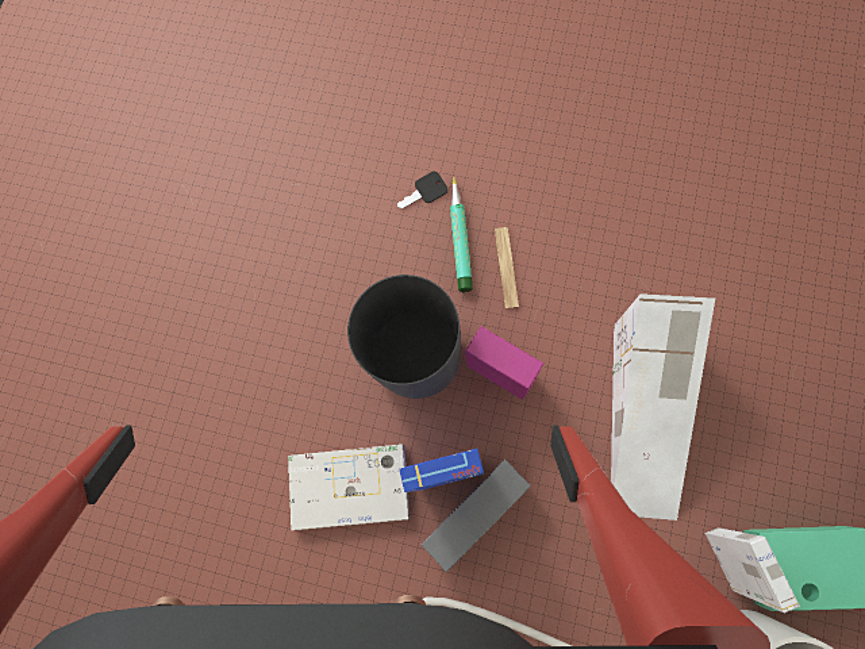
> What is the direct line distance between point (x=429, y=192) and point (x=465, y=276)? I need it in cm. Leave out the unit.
9.4
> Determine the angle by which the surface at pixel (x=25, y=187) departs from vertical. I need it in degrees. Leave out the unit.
90
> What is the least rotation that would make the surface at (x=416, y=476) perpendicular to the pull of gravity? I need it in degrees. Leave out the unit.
0
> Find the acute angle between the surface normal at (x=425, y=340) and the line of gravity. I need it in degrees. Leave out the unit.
0
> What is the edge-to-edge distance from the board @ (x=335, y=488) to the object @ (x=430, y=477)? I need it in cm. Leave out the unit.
0.8
